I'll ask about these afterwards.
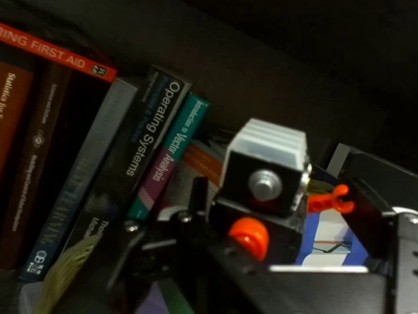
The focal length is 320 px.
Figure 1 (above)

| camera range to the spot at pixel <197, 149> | 14.7 in. |
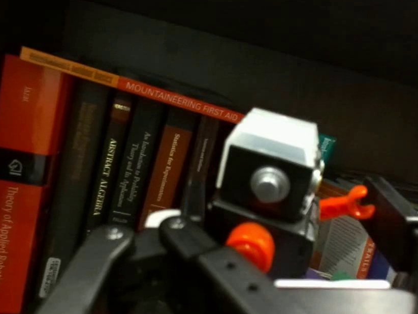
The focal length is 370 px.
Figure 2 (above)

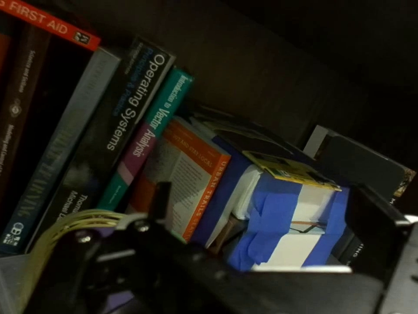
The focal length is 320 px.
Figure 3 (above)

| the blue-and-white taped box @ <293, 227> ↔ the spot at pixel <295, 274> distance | 11.1 in. |
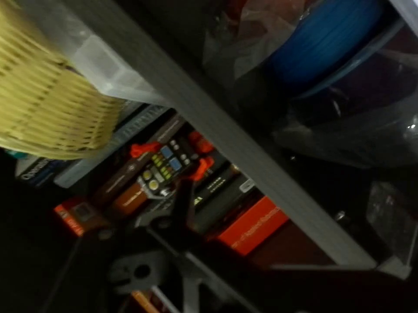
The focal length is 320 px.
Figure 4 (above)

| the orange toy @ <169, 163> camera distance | 12.3 in. |
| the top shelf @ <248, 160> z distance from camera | 9.8 in. |
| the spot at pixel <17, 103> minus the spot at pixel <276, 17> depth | -4.5 in. |
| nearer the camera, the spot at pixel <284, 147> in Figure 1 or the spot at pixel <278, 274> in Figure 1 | The spot at pixel <278, 274> in Figure 1. |
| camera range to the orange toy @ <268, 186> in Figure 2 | 4.6 in. |
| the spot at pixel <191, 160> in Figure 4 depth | 12.3 in. |
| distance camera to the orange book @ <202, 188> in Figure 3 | 13.0 in. |
